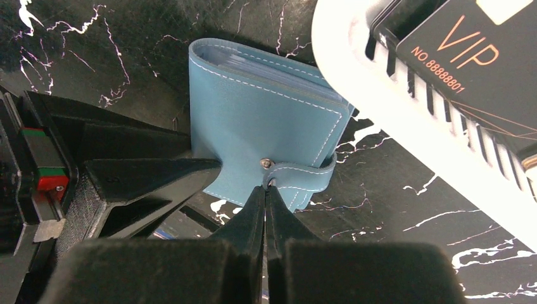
Prompt: In the picture, does the path from the glossy black credit card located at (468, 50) to the card holder located at (271, 114) go down or up?
Response: down

Prompt: With respect to the camera, is the glossy black credit card moved farther or closer when it's brought to the card holder located at (271, 114)?
Response: farther

Prompt: which way should the glossy black credit card move sideways to be horizontally centered in the image? one word please.
Response: left

Prompt: Quick one: the card holder located at (271, 114) narrower than 200 mm? (Y/N)
Response: Y

